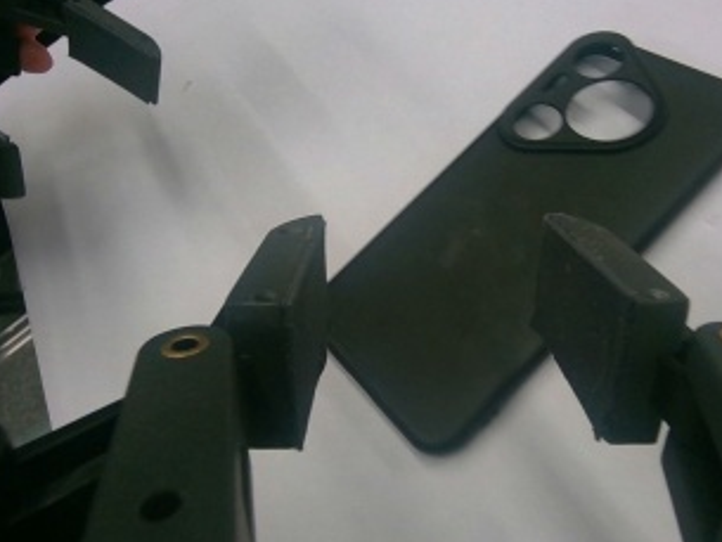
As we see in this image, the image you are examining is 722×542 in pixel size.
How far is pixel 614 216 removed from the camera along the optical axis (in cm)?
16.1

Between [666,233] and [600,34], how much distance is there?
88 millimetres

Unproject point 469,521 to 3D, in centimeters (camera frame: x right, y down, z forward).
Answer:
(3.2, 7.3, 14.8)

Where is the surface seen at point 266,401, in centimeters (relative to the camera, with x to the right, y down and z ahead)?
(-1.4, 2.0, 8.0)

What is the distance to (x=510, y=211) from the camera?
0.580 feet

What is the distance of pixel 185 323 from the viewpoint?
0.736ft

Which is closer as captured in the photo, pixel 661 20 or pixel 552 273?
pixel 552 273

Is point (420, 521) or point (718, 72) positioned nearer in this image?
point (420, 521)

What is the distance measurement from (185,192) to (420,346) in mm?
157

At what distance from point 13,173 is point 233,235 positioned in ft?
0.30

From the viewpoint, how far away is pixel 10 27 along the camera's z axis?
0.681 ft

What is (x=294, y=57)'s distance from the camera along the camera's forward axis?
28.1 centimetres

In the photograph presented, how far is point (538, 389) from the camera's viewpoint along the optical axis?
156 millimetres

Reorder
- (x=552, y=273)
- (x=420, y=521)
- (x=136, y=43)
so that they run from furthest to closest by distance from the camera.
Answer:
(x=136, y=43) > (x=420, y=521) > (x=552, y=273)

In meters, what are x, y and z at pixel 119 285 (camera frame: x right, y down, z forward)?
(-0.113, 0.007, 0.250)

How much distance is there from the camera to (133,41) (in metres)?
0.20

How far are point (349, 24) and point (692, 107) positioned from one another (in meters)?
0.18

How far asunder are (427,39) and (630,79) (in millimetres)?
104

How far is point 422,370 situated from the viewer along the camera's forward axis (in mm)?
163

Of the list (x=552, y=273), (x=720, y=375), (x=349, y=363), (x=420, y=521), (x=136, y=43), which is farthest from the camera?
(x=136, y=43)

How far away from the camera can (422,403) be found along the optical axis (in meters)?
0.16

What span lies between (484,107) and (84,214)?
21.7 cm

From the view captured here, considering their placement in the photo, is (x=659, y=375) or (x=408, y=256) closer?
(x=659, y=375)
